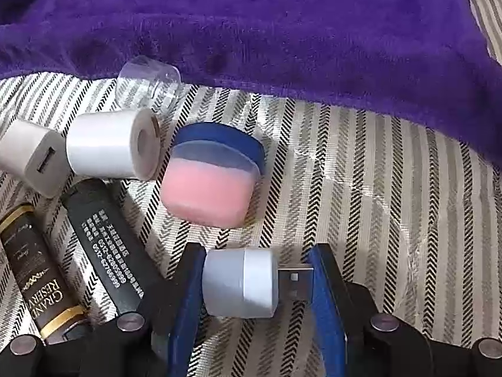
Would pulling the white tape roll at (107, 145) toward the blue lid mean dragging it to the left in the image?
No.
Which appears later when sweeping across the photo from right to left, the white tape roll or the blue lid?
The white tape roll.
